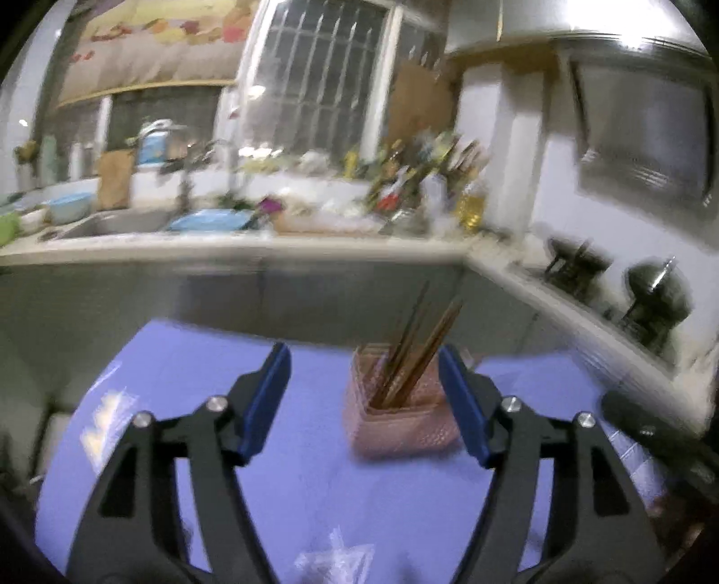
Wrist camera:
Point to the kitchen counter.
(x=270, y=244)
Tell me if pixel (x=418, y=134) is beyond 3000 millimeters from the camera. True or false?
False.
